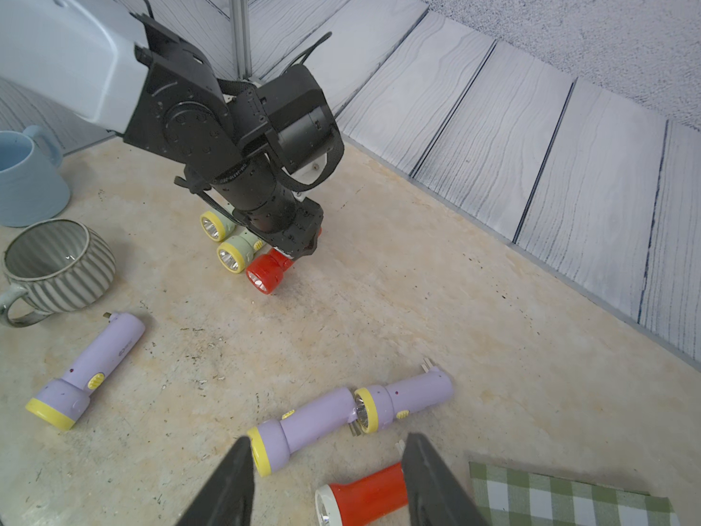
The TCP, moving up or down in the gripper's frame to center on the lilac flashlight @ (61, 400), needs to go 0.167 meters down.
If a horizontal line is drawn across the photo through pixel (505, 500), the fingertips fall above it.
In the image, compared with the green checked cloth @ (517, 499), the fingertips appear higher.
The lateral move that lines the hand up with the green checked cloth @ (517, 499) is 0.194 meters right.
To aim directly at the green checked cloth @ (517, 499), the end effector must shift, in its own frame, down.
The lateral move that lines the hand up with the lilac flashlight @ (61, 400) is 0.270 meters left.
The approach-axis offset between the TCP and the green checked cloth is 0.136 meters.
